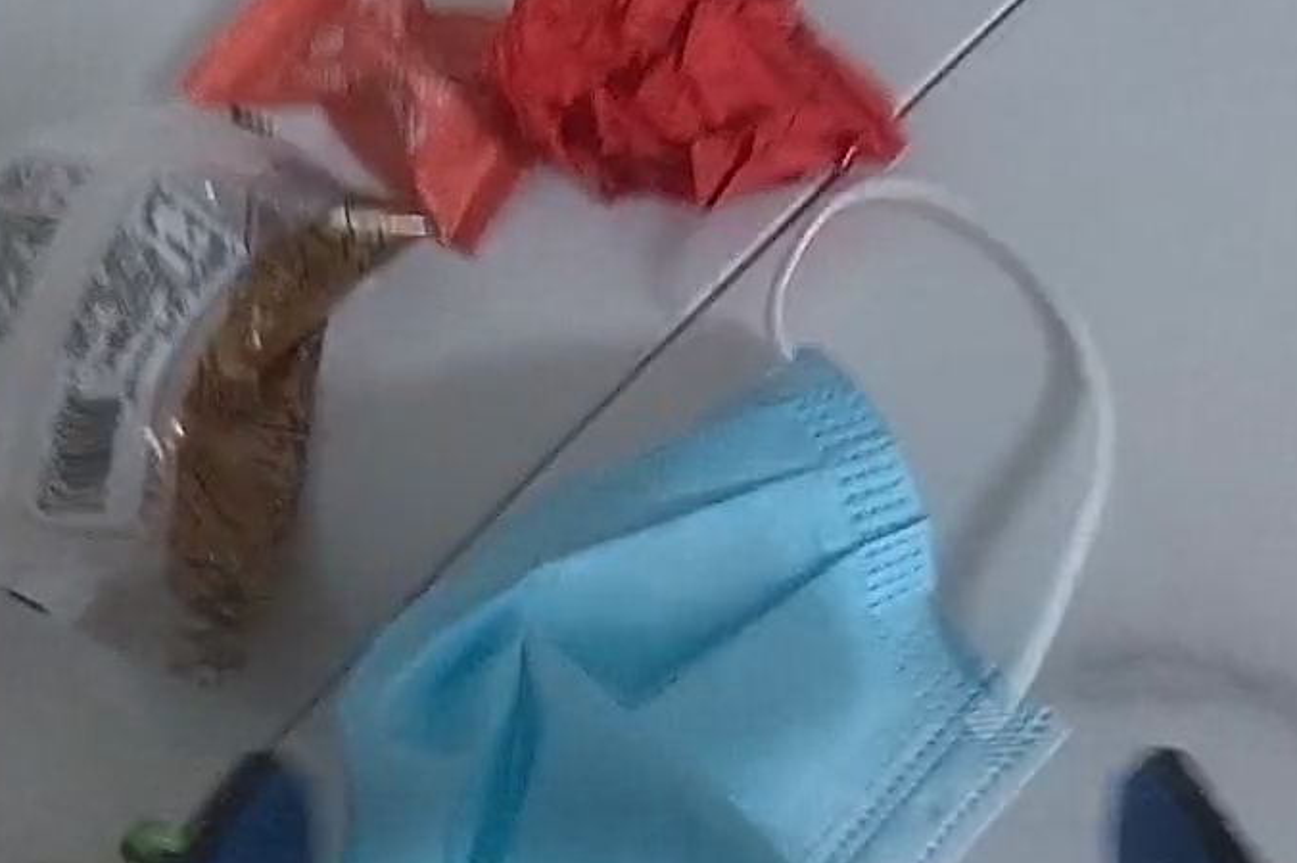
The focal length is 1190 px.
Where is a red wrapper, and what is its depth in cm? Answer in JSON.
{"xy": [664, 64], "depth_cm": 18.0}
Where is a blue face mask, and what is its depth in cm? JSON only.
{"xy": [728, 835], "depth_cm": 11.1}
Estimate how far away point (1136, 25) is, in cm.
20.7
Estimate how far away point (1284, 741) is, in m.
0.153
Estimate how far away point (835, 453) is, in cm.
15.9
